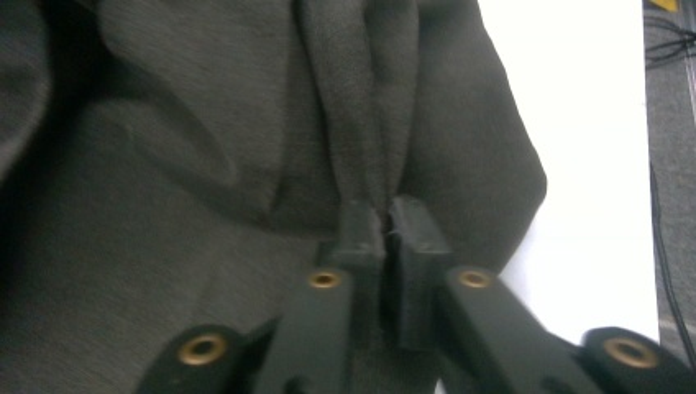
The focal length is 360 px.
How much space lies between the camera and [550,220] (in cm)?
18.2

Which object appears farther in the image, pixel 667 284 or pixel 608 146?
pixel 667 284

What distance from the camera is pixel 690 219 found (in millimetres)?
795

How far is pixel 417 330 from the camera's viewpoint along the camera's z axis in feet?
0.254

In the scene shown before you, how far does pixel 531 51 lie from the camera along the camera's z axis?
0.216 m

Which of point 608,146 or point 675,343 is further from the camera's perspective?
point 675,343

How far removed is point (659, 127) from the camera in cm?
89.5

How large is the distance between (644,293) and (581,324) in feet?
0.109

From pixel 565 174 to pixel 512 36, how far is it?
9.5 centimetres

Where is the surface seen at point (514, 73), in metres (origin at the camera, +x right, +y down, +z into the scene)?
(0.099, -0.074, 0.211)

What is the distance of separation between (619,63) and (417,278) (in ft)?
0.690

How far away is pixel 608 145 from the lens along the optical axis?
7.41 inches

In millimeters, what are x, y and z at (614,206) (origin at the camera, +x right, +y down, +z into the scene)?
(135, 5, 179)

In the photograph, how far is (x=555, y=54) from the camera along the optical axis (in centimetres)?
21.3

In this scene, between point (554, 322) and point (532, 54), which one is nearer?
point (554, 322)

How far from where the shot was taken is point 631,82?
196 millimetres

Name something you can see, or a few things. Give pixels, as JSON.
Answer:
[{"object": "cloth", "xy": [204, 164]}]

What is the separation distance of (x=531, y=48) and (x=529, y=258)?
0.129 m
